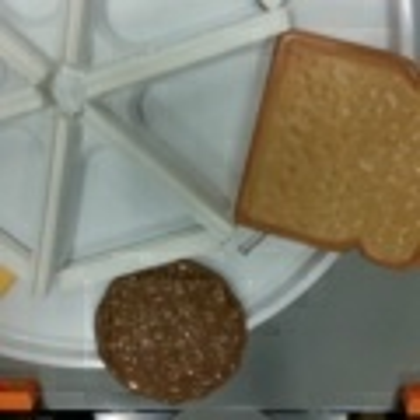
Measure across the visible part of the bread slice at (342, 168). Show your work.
Actual span ≈ 8.0 cm
Opposite edges: (322, 248), (372, 51)
Span in the image = √((372 - 322)² + (248 - 51)²) = 203 px
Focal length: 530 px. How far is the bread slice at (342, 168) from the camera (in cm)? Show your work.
Depth = focal length · actual span / span in the image = 530 · 8.0 / 203 = 20.9 cm
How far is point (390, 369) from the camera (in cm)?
37.8
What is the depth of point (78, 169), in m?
0.231
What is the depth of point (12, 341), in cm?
26.4
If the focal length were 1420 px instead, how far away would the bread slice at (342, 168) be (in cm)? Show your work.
Depth = focal length · actual span / span in the image = 1420 · 8.0 / 203 = 56.0 cm
